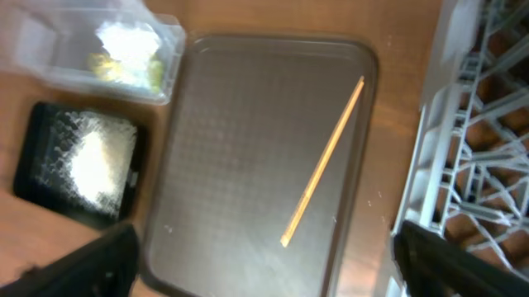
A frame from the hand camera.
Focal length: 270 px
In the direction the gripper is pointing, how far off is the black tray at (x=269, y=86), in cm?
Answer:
32.7 cm
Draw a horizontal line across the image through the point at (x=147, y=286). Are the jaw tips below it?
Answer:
no
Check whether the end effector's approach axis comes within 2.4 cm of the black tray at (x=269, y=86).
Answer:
yes
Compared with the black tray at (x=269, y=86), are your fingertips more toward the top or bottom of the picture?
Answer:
bottom
